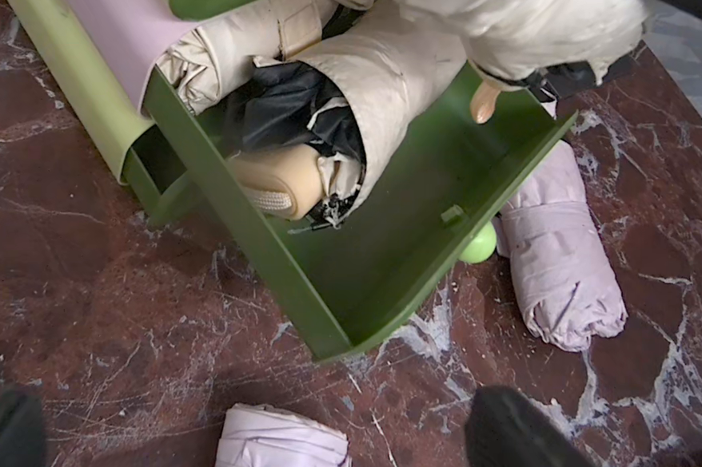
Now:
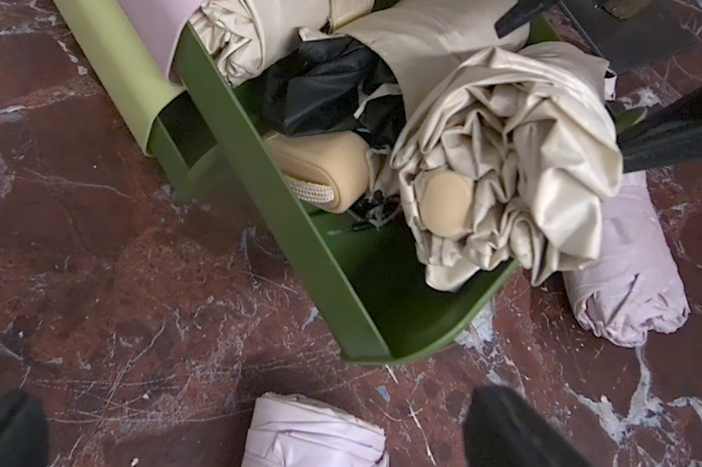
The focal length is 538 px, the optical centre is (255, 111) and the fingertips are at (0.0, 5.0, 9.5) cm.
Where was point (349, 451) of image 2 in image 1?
[312, 454]
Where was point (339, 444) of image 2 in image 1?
[303, 447]
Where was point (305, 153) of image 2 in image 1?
[262, 166]
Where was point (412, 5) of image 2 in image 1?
[357, 30]
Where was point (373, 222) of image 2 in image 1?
[330, 220]
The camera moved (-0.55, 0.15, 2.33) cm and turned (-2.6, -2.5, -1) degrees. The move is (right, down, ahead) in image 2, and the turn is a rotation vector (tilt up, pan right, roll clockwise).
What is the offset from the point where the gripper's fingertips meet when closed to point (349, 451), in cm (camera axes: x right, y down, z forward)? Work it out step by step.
Match in image 1: (312, 454)
Lens distortion: small
With the camera's turn undone = (312, 454) rotated by (2.6, 2.5, 1) degrees = (328, 423)
Parallax in y = 423 − 451 = -28 px
Pixels from centre = 423 − 111 = 312 px
Depth = (focal length × move down − pixels from centre × move ahead) / parallax = (538 × 0.15 − 312 × 2.33) / (-28) = (80.7 − 726.96) / (-28) = -646.26 / (-28) = 23.1 cm
Right of the camera ≈ 4.0 cm
Down from the camera ≈ 13.7 cm
Offset = (right, down, depth) − fingertips = (4.0, 13.7, 23.1) − (0.0, 5.0, 9.5) = (4.0, 8.7, 13.6) cm
Would closing now pinch that exact spot? no
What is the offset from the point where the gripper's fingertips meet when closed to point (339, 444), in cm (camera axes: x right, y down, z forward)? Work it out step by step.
Match in image 1: (303, 447)
Lens distortion: small
With the camera's turn undone = (303, 447) rotated by (2.6, 2.5, 1) degrees = (320, 416)
Parallax in y = 416 − 444 = -28 px
Pixels from centre = 416 − 111 = 305 px
Depth = (focal length × move down − pixels from centre × move ahead) / parallax = (538 × 0.15 − 305 × 2.33) / (-28) = (80.7 − 710.65) / (-28) = -629.95 / (-28) = 22.5 cm
Right of the camera ≈ 3.5 cm
Down from the camera ≈ 13.1 cm
Offset = (right, down, depth) − fingertips = (3.5, 13.1, 22.5) − (0.0, 5.0, 9.5) = (3.5, 8.1, 13.0) cm
Would closing now pinch that exact spot? no
